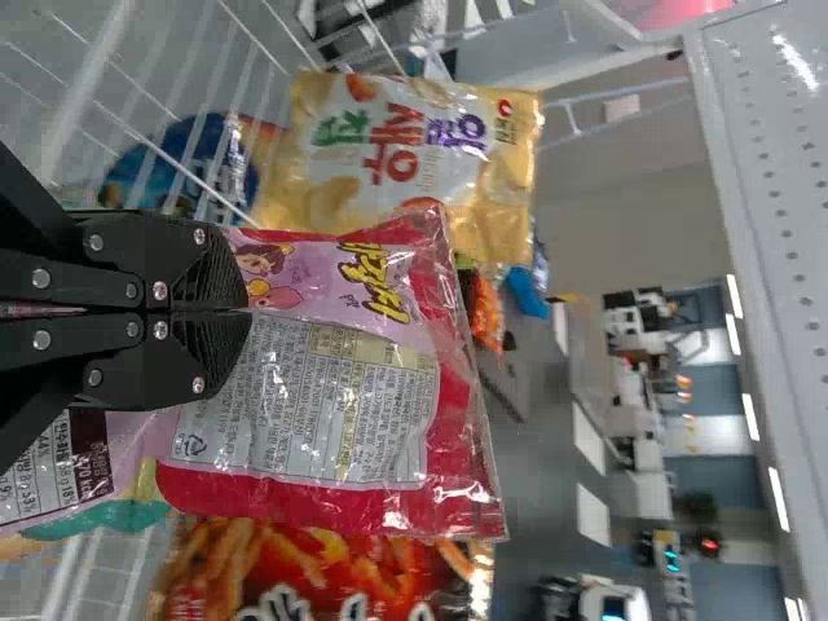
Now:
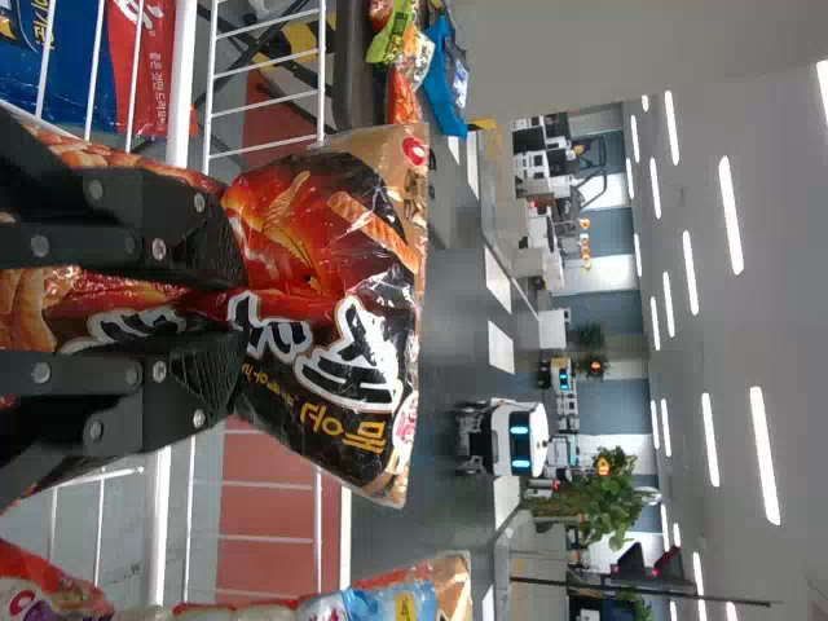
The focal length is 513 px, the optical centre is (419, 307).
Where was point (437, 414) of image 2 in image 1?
[519, 588]
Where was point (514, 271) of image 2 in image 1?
[606, 429]
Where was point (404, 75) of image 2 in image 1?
[486, 277]
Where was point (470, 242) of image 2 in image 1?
[557, 398]
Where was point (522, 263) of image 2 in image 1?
[615, 421]
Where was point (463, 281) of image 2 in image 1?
[550, 437]
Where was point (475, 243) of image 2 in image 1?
[562, 399]
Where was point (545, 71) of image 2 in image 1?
[622, 255]
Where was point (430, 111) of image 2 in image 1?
[511, 300]
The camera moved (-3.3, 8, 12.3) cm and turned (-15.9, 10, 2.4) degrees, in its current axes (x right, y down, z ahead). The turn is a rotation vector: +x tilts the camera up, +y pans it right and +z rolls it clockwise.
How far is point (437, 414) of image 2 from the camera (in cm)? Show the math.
In image 1: (519, 588)
Lens distortion: small
Corrected for the turn = (519, 588) rotated by (15.9, -10, -2.4) degrees = (430, 418)
Disparity in x = 430 - 437 = -7 px, too small to triangulate
Estimated depth ≈ 385.9 cm
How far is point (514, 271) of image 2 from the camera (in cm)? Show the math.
In image 1: (606, 429)
Lens distortion: small
Corrected for the turn = (606, 429) rotated by (15.9, -10, -2.4) degrees = (508, 276)
Disparity in x = 508 - 514 = -6 px, too small to triangulate
Estimated depth ≈ 674.1 cm
